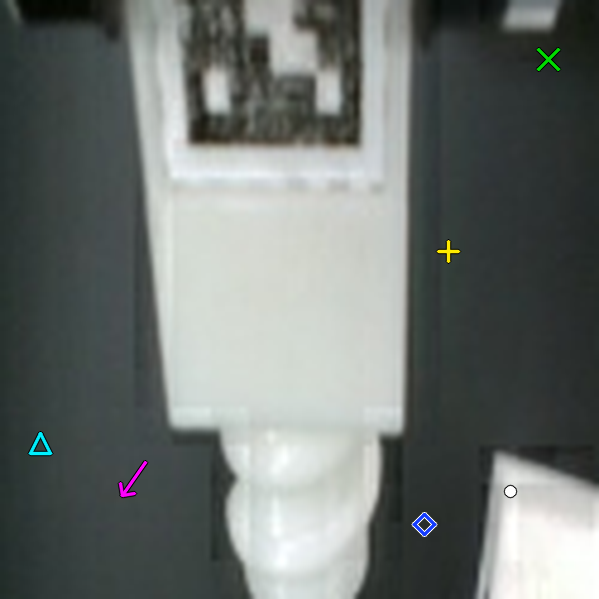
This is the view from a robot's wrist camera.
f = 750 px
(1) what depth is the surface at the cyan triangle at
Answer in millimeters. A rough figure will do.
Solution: 246
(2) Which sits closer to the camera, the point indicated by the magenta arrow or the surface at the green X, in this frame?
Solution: surface at the green X
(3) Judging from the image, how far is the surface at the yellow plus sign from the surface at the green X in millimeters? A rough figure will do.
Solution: 40
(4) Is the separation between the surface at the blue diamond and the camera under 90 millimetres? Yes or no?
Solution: No.
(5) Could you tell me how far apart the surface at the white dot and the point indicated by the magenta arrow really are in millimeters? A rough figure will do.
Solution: 121
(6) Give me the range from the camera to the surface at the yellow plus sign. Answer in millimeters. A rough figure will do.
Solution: 218
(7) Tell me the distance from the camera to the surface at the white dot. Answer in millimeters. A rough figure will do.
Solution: 197
